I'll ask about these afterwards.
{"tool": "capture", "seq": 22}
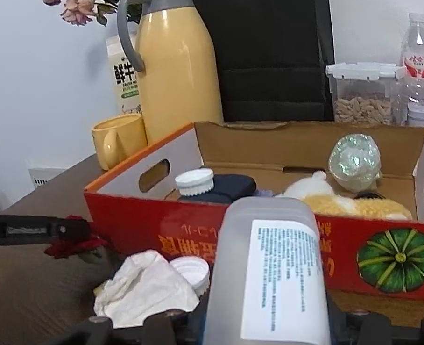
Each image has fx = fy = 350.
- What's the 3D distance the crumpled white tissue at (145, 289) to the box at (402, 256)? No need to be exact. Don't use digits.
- nineteen centimetres
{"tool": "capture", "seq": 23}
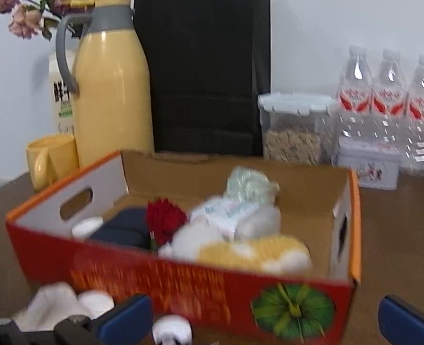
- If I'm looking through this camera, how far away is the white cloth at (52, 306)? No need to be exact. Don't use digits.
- twenty-six centimetres
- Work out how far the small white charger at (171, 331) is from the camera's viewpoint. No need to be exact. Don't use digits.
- twenty-five centimetres
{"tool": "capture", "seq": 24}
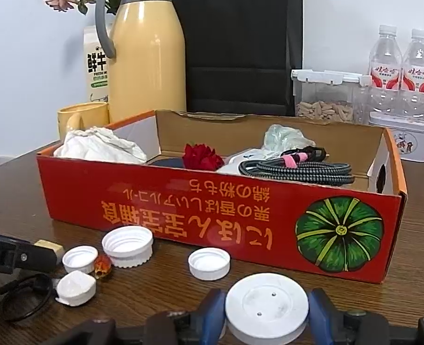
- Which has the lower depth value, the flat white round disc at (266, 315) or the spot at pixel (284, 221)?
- the flat white round disc at (266, 315)
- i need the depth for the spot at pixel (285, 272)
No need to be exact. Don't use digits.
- twenty-four centimetres
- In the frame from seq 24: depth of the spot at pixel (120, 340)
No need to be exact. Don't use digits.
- nine centimetres
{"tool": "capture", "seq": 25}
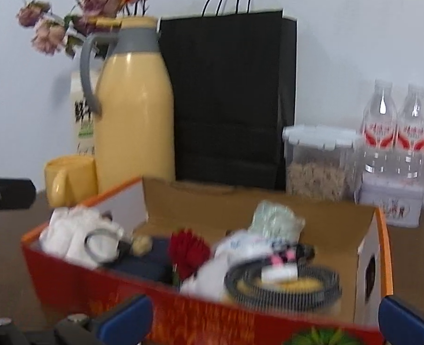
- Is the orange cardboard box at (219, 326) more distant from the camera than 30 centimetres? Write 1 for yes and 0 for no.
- 0
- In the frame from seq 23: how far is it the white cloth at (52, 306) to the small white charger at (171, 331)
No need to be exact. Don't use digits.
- eleven centimetres
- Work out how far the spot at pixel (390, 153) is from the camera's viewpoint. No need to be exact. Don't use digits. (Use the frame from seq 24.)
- twenty-nine centimetres
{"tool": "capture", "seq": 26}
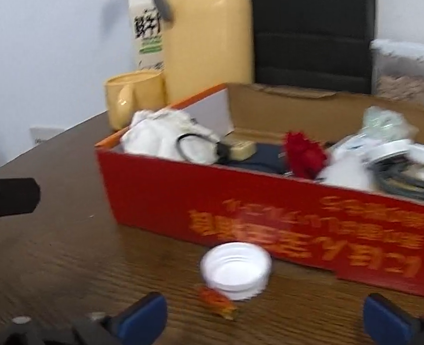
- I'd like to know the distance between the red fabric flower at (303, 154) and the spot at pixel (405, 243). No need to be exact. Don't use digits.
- thirteen centimetres
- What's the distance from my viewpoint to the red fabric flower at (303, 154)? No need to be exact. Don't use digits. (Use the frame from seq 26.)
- twenty-eight centimetres
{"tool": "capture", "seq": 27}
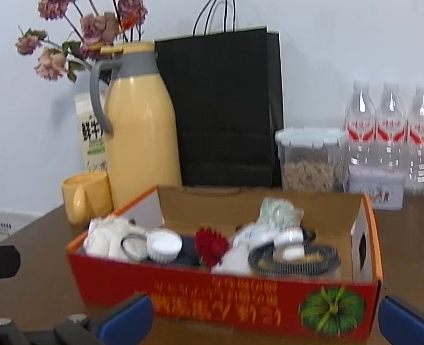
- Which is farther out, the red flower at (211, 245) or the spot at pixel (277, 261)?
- the red flower at (211, 245)
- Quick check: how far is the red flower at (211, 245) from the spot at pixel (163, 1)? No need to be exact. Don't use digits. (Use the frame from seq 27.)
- sixty-four centimetres
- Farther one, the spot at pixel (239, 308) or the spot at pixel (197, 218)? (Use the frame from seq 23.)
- the spot at pixel (197, 218)
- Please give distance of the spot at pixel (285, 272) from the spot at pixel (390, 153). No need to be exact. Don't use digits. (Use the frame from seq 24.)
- fifteen centimetres
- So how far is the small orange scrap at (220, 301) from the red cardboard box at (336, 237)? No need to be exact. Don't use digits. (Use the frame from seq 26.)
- eight centimetres
